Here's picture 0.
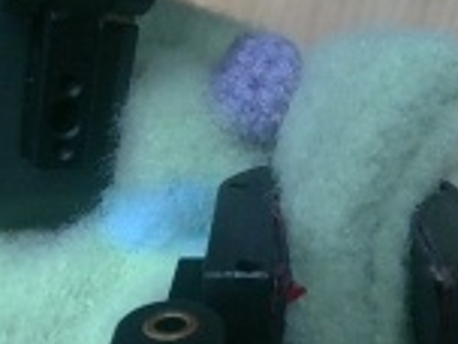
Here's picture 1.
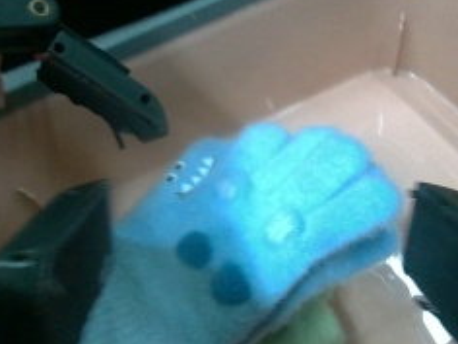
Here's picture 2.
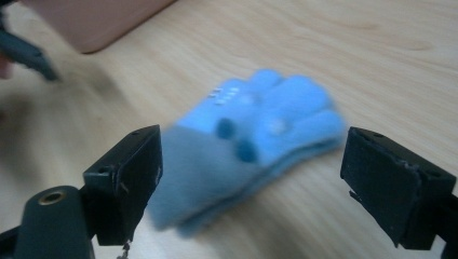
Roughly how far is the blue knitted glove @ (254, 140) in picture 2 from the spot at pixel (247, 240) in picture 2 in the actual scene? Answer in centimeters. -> 5.7
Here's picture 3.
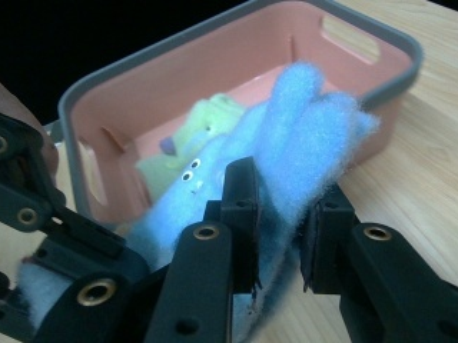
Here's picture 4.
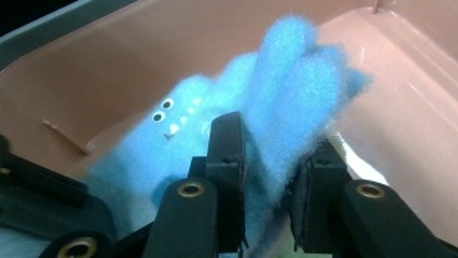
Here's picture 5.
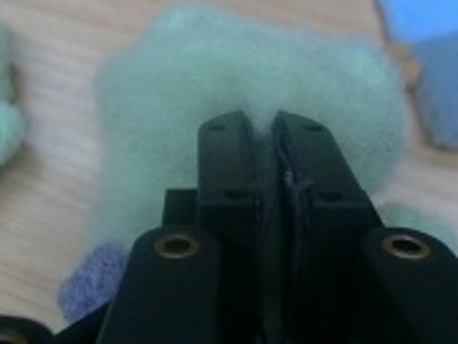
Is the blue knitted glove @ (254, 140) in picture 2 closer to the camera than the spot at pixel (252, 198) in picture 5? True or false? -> False.
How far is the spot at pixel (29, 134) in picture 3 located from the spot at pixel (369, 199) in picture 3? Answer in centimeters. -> 23.6
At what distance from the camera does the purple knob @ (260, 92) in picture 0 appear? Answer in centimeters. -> 9.9
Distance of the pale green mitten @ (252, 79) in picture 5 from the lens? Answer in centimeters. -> 10.3
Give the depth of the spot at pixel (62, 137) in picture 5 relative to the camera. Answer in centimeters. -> 18.5
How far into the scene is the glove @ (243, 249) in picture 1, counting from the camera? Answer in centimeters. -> 14.3
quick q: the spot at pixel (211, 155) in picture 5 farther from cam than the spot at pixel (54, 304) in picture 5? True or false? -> False.
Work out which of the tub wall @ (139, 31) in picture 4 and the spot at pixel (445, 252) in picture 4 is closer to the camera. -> spot at pixel (445, 252) in picture 4
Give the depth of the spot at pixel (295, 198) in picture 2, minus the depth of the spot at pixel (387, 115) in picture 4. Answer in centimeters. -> -5.3
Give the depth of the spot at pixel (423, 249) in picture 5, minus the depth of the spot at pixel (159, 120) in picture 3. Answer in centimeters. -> -29.0
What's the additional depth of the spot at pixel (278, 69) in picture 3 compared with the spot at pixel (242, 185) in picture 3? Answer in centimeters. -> 29.7
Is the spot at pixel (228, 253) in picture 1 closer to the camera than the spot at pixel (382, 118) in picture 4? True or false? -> True.
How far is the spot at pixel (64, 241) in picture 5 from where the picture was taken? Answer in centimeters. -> 17.0
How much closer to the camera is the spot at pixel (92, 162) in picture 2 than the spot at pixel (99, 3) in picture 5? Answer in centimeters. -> 2.8
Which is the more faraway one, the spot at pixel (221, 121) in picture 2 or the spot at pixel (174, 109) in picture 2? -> spot at pixel (174, 109) in picture 2
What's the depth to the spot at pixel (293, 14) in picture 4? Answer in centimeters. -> 21.3
